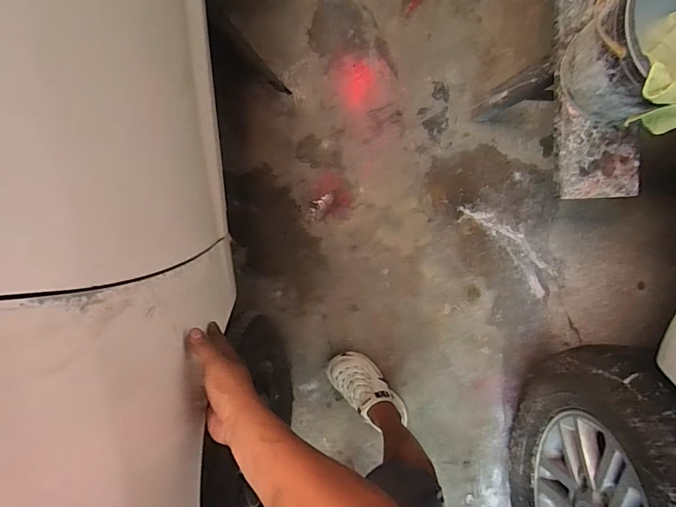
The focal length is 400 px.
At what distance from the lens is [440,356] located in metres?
1.19

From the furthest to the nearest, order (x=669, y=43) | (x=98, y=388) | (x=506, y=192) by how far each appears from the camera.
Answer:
(x=506, y=192), (x=669, y=43), (x=98, y=388)

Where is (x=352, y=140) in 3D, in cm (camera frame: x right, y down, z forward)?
(4.5, -32.5, 117.5)

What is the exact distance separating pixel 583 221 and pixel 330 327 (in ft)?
2.67

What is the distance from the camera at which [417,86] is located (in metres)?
1.16

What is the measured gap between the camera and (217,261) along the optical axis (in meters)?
0.72

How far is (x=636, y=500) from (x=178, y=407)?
0.85 metres

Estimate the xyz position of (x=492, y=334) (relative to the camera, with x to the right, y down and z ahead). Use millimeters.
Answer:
(470, 248, 1182)

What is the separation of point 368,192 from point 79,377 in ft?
3.03

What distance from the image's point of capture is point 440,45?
45.57 inches

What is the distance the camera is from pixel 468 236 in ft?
3.83

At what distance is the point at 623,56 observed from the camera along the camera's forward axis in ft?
1.83

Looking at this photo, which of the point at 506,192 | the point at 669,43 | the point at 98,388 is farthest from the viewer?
the point at 506,192

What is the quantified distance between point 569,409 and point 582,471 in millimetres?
139

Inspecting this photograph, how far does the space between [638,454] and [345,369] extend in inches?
27.88

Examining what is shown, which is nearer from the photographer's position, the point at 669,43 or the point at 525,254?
the point at 669,43

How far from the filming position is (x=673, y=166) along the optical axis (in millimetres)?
1081

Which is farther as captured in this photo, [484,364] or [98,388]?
[484,364]

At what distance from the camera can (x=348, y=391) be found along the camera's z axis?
114.9 cm

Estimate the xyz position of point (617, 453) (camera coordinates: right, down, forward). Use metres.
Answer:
(0.579, 0.414, 0.775)

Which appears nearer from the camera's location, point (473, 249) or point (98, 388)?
point (98, 388)

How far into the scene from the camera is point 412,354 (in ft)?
3.93

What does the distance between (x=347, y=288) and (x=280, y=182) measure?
1.198ft
